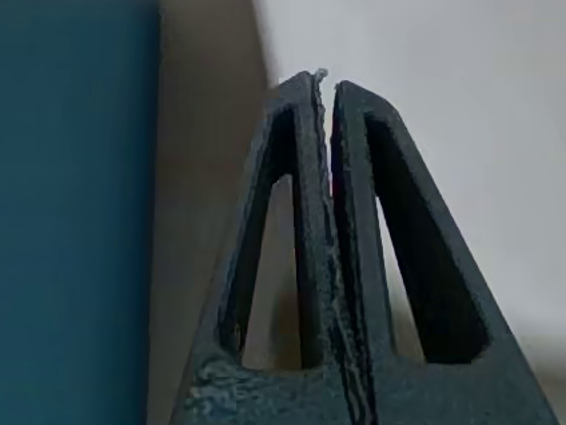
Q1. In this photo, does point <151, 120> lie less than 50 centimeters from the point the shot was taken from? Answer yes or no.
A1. No.

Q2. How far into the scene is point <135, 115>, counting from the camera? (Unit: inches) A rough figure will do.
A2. Roughly 45 inches.

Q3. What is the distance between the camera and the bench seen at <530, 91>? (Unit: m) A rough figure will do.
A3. Roughly 0.65 meters.

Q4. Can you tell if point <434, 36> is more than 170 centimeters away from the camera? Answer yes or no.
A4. No.

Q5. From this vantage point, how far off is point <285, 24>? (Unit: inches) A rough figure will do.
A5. Roughly 28 inches.

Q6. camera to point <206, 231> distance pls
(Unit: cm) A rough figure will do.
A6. Roughly 171 centimeters.

